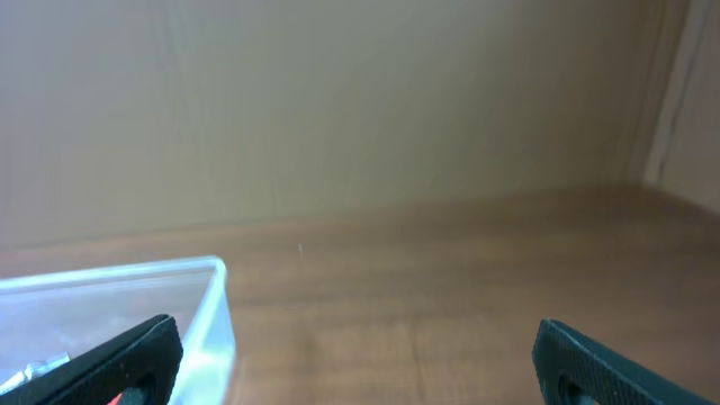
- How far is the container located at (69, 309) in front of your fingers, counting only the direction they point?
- 19.7cm or so.
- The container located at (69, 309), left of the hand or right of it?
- Should be left.
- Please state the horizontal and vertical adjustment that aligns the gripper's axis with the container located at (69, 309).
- Shift 27.6cm to the left and 16.7cm down.
